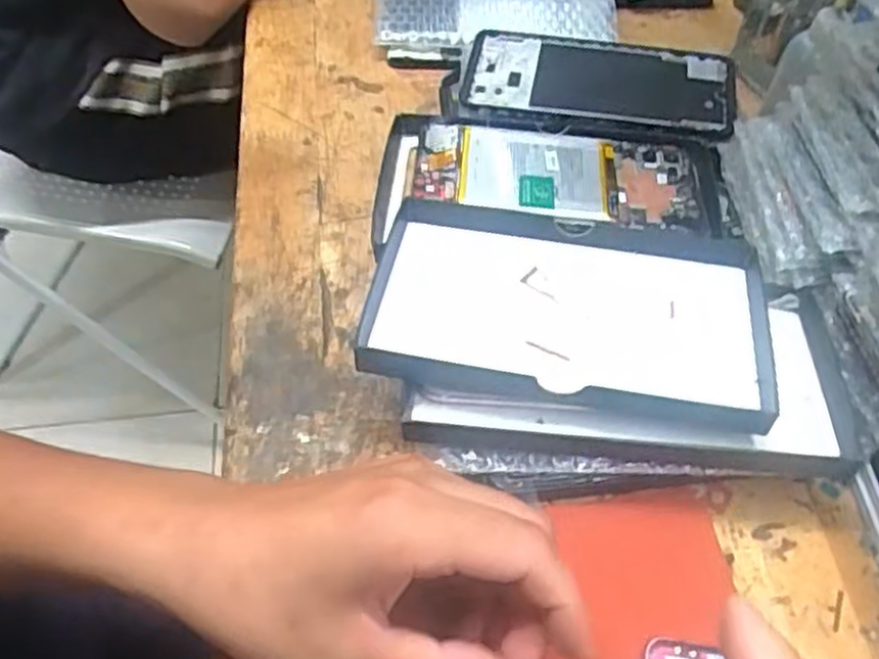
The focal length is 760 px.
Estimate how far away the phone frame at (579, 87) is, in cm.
46.1
